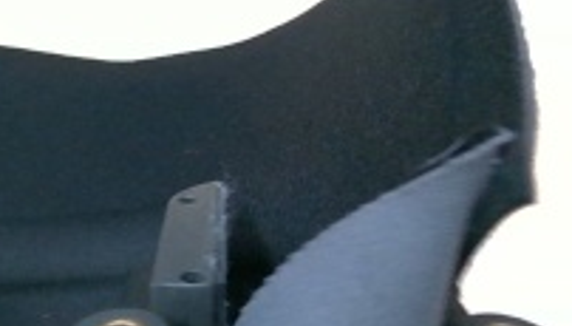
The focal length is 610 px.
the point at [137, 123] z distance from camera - 19.1 cm.
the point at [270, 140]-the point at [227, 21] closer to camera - The point at [270, 140].
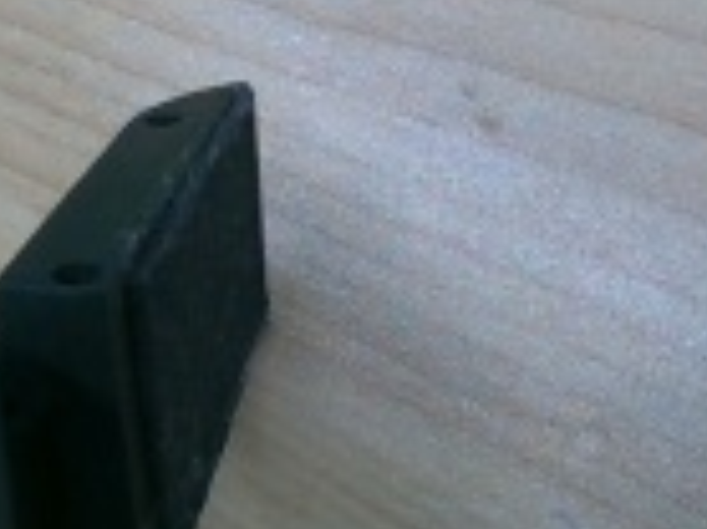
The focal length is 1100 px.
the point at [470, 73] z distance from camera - 11.7 cm.
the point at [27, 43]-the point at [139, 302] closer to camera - The point at [139, 302].
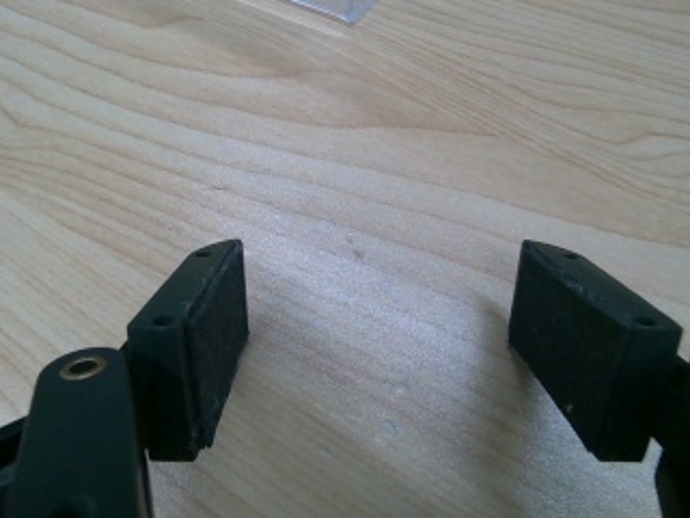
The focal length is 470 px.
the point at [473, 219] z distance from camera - 12.1 cm.
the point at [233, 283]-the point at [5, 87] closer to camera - The point at [233, 283].
